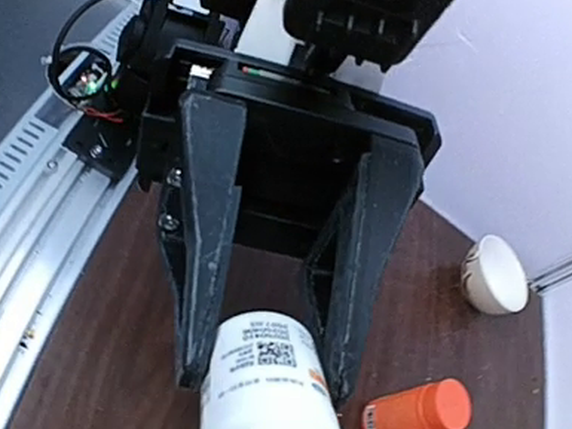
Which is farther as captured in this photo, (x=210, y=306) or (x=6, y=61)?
(x=6, y=61)

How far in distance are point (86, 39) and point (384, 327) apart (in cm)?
48.6

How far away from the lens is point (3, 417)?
31.6cm

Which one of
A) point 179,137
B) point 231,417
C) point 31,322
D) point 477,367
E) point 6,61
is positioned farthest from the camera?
point 477,367

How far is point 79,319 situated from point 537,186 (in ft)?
2.276

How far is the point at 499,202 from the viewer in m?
0.792

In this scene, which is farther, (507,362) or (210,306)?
(507,362)

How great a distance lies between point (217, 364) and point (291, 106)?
0.077 metres

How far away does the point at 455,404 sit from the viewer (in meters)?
0.431

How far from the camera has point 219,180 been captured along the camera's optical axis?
0.431 feet

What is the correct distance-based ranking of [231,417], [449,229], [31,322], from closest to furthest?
1. [231,417]
2. [31,322]
3. [449,229]

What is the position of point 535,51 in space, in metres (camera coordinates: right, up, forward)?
(0.328, 0.220, 0.589)

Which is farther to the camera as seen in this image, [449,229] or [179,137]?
[449,229]

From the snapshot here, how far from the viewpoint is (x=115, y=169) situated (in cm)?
46.6

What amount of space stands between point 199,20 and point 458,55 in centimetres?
37.8

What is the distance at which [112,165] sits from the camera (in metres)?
0.466

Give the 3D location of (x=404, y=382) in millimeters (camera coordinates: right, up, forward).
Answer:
(140, -194, 555)

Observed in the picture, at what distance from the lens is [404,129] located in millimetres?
159

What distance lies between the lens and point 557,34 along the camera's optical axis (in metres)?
0.563

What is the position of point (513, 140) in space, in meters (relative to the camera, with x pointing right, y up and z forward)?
(0.340, 0.115, 0.700)

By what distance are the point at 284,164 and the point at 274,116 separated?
20 millimetres

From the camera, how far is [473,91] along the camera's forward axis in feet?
2.162

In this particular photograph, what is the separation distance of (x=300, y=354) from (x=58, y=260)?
0.347 m
